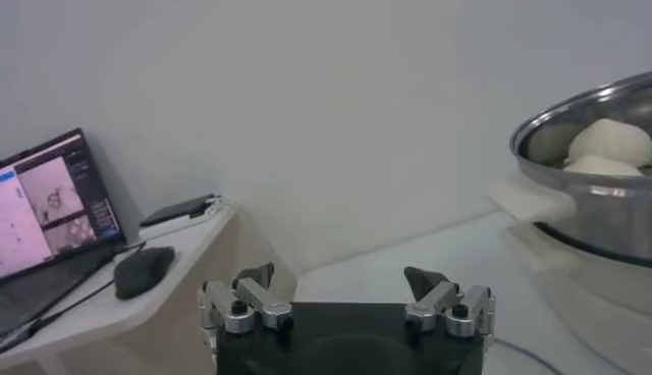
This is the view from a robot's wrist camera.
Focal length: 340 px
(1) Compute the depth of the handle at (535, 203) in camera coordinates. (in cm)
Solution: 29.5 cm
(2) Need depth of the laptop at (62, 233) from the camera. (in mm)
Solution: 700 mm
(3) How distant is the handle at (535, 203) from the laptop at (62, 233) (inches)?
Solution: 33.5 in
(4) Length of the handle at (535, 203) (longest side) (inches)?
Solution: 2.8 in
